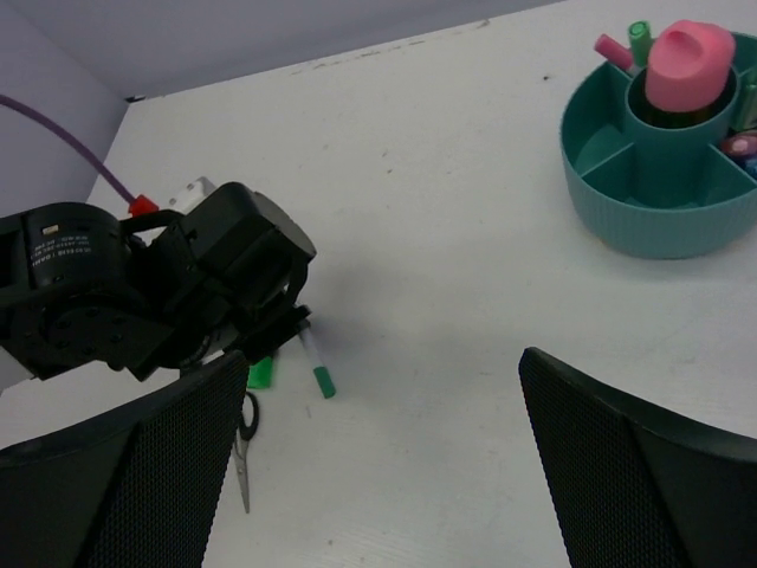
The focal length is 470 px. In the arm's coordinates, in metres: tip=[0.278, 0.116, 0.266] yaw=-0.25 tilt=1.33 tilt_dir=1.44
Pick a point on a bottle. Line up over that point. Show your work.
Bottle: at (686, 59)
Where the gripper would land: (528, 438)
Offset right in the image ≈ 0.137 m
Offset up in the image ≈ 0.180 m
Image right, in the arm's axes = (cos(yaw), sin(yaw)) = (cos(-0.25), sin(-0.25)) = (0.969, -0.247)
Image up, in the arm's axes = (-sin(yaw), cos(yaw)) = (0.247, 0.969)
Move = offset right · image right + offset up · image up = 0.137 · (0.969, -0.247) + 0.180 · (0.247, 0.969) = (0.177, 0.141) m
Target = tip + move = (0.278, 0.116) + (0.177, 0.141) = (0.455, 0.257) m
Length of the move = √(0.177² + 0.141²) = 0.226 m
Lined up before the move (within 0.02 m)? 0.226 ≥ 0.02, so no
